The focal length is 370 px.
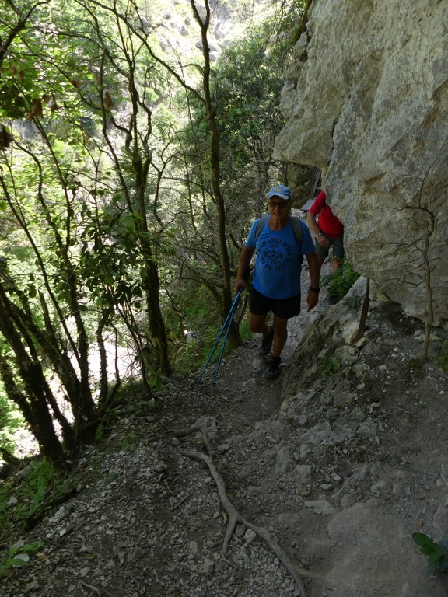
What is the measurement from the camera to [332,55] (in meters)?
3.88

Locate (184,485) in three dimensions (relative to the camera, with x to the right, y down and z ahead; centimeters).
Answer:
(-32, 152, 298)

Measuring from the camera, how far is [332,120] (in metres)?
3.98

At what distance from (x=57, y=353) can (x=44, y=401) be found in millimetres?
455

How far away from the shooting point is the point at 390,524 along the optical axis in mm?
2305

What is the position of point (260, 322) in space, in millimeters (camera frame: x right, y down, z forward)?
(441, 299, 4473)

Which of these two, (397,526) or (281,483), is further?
(281,483)

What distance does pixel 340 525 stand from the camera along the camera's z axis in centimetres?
239

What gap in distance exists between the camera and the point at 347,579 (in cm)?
208

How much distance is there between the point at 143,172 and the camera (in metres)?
4.06

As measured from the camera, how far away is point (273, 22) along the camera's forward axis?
816 centimetres

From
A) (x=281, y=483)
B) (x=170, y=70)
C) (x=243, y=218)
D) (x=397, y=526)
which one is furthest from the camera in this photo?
(x=243, y=218)

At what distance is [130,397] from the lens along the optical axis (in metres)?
4.20

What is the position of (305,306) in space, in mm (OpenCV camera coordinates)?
(1443, 145, 6504)

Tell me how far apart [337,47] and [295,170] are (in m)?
8.70

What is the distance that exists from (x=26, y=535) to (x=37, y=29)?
3.86 metres

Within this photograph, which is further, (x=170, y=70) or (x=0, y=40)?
(x=170, y=70)

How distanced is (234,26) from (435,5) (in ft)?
49.3

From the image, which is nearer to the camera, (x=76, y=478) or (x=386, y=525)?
(x=386, y=525)

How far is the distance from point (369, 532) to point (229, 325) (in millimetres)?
2840

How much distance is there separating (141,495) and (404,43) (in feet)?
13.8

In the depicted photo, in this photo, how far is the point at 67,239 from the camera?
132 inches

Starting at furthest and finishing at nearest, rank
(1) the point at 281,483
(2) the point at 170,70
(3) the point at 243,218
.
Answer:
(3) the point at 243,218 > (2) the point at 170,70 > (1) the point at 281,483
